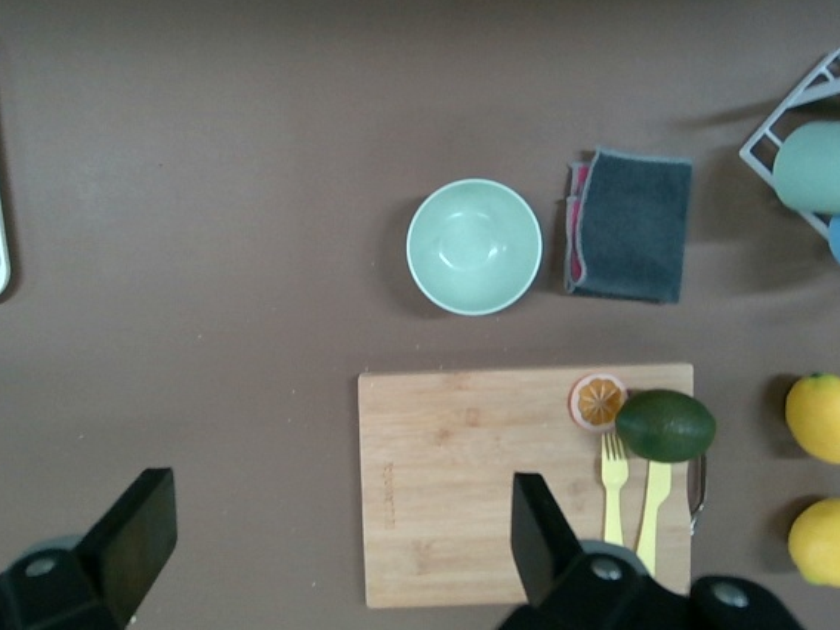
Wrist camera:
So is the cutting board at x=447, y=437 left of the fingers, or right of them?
Hmm, right.
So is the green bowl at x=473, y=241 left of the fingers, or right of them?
Hmm, right.
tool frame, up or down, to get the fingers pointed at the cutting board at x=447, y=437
Go down.
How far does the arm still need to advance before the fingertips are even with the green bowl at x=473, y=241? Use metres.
0.390 m more.
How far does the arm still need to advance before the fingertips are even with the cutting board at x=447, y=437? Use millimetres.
Approx. 382 mm.
